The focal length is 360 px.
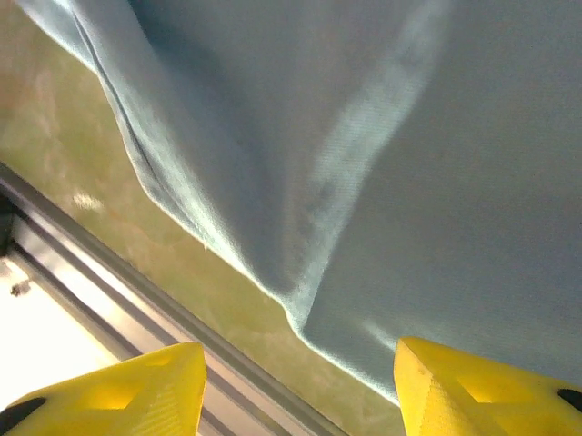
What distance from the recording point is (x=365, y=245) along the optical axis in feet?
0.54

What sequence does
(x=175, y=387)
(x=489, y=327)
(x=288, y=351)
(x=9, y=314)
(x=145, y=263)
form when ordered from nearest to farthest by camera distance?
1. (x=175, y=387)
2. (x=489, y=327)
3. (x=288, y=351)
4. (x=145, y=263)
5. (x=9, y=314)

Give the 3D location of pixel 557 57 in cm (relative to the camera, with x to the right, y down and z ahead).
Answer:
(9.4, -5.7, 12.5)

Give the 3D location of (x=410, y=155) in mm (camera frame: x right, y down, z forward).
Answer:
(50, -27, 150)

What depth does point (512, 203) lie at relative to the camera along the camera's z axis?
138 millimetres

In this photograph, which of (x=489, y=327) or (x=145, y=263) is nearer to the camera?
(x=489, y=327)

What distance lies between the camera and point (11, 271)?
29.9cm

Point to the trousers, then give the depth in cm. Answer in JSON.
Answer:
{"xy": [409, 136], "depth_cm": 14.9}

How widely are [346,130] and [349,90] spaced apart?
17mm

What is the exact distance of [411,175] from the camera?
0.15 metres

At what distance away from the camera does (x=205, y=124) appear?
17.0 centimetres

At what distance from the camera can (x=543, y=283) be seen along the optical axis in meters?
0.14

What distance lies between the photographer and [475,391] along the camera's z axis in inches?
2.82

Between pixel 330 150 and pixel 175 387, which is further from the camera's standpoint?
pixel 330 150

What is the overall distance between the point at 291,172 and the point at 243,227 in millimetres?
36

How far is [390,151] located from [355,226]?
0.123 ft

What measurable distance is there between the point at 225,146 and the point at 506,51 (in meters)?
0.13

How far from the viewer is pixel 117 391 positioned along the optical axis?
0.07 m
